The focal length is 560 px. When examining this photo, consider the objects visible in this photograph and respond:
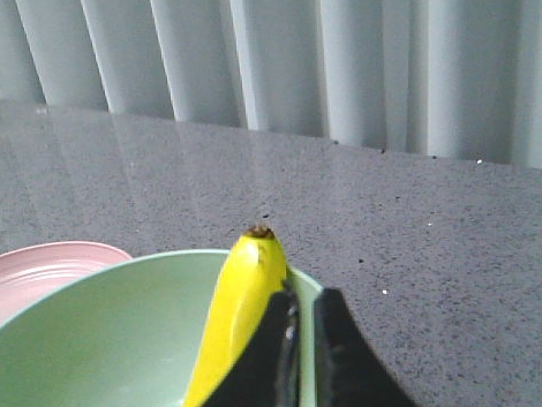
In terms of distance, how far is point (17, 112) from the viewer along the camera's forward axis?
3.338ft

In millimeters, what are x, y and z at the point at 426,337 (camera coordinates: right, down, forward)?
(110, 95, 402)

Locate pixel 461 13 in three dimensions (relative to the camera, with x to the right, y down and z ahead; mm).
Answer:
(199, -199, 576)

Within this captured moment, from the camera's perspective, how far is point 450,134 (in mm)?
651

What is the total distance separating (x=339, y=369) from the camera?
3.30 inches

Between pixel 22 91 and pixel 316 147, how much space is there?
0.57 meters

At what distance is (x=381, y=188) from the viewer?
607 millimetres

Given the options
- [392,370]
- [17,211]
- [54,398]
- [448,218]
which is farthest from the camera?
[17,211]

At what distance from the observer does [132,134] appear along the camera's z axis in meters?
0.85

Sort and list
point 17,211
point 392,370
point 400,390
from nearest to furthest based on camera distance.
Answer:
point 400,390 → point 392,370 → point 17,211

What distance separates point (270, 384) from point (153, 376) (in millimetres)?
285

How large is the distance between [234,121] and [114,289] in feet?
1.62

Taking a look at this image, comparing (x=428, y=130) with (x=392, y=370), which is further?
(x=428, y=130)

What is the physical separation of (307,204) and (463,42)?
0.24 meters

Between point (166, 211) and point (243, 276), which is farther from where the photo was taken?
point (166, 211)

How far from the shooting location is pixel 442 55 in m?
0.61

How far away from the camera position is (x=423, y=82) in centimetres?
64.0

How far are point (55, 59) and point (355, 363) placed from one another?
3.027 feet

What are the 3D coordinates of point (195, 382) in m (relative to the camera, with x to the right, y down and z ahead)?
(-0.038, 0.090, 0.293)

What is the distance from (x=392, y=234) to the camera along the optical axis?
524mm

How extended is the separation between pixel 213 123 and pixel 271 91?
120 millimetres

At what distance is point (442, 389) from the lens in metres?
0.36
